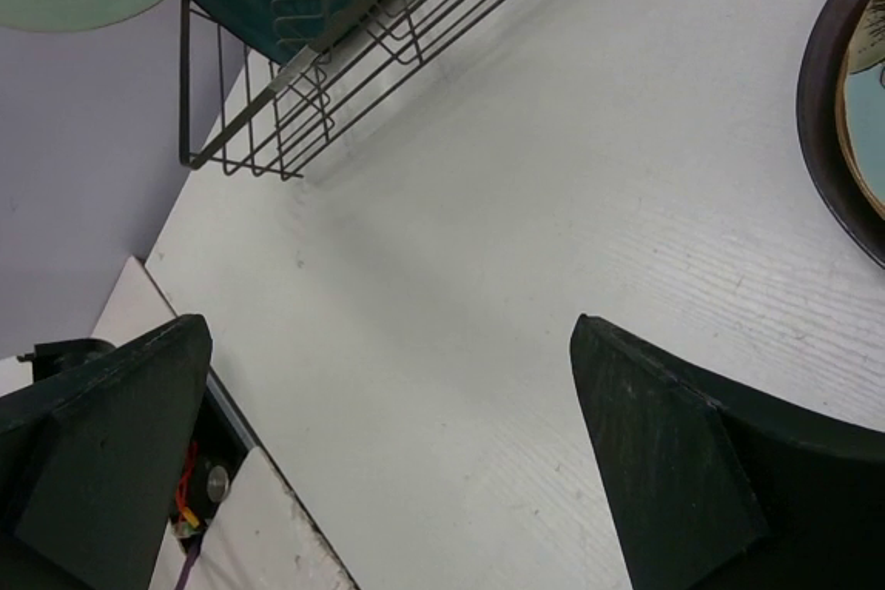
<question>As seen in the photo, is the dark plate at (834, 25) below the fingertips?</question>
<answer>no</answer>
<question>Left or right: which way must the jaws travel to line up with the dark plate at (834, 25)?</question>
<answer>right</answer>
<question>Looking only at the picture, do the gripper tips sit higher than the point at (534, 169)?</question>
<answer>no</answer>
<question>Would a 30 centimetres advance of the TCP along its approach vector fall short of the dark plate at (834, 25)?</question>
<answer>no</answer>
